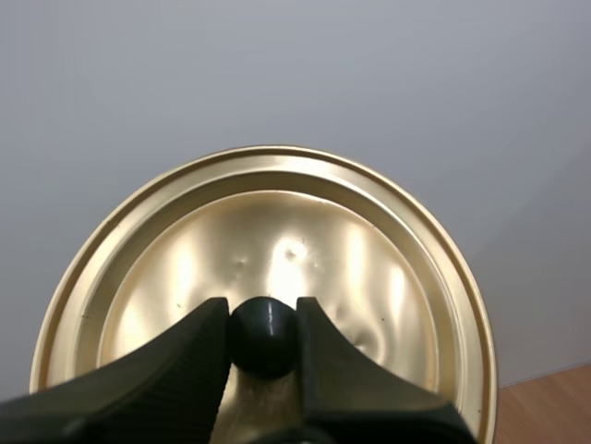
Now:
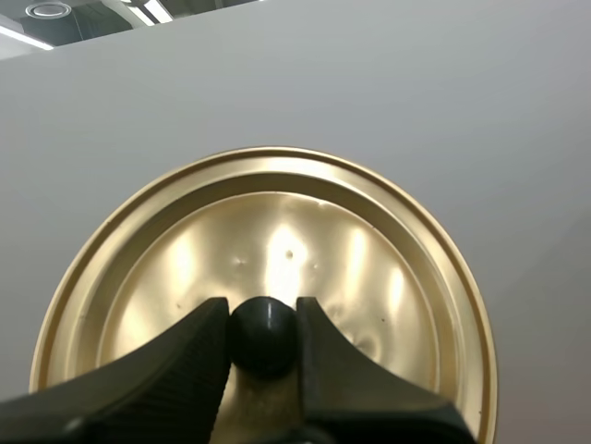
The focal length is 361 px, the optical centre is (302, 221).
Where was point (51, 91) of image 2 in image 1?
out of view
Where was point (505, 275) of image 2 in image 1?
[507, 208]
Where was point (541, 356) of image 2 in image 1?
[533, 289]
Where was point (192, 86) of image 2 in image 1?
out of view
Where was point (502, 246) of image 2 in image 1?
[507, 177]
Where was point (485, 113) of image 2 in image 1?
[504, 19]
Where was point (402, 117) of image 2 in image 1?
[407, 24]
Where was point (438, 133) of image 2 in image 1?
[448, 45]
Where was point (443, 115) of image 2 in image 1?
[456, 21]
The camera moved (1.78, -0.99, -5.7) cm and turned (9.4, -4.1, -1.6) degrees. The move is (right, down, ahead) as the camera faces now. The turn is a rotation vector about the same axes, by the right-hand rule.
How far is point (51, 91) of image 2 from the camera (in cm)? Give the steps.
Same point in image 1: out of view, so can't triangulate
Depth by eye ≈ 43.1 cm
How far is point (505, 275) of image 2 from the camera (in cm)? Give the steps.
Same point in image 1: (507, 208)
Lens distortion: small
Without the rotation = (507, 208) rotated by (-9.4, 4.1, 1.6) degrees = (544, 275)
Disparity in x = 544 - 505 = 39 px
Pixels from centre = 544 - 302 = 242 px
Depth = (focal length × move right - pixels from centre × move ahead) / disparity = (361 × 1.78 - 242 × (-5.7)) / 39 = (642.58 - (-1379.4)) / 39 = 2021.98 / 39 = 51.8 cm
